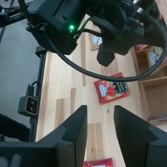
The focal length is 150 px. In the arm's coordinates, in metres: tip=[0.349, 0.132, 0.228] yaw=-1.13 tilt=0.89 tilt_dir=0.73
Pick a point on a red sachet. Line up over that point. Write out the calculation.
Red sachet: at (111, 89)
Where the gripper would land: (129, 144)
Offset right in the image: about -0.027 m
Offset up in the image: about 0.128 m
Image right, in the arm's axes = (cos(yaw), sin(yaw)) = (cos(-1.13), sin(-1.13)) = (0.427, -0.904)
Image up, in the arm's axes = (-sin(yaw), cos(yaw)) = (0.904, 0.427)
Move = offset right * image right + offset up * image up = -0.027 * (0.427, -0.904) + 0.128 * (0.904, 0.427) = (0.104, 0.079) m
Target = tip + move = (0.349, 0.132) + (0.104, 0.079) = (0.453, 0.211) m
Length of the move = sqrt(0.104^2 + 0.079^2) = 0.131 m
Lined up before the move (within 0.02 m)? 0.131 >= 0.02, so no
